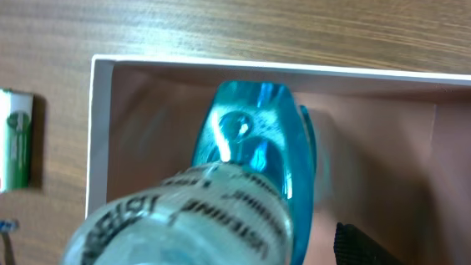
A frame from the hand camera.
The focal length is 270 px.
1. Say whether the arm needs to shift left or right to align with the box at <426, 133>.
Right.
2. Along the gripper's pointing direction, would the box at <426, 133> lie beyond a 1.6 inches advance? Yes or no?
Yes.
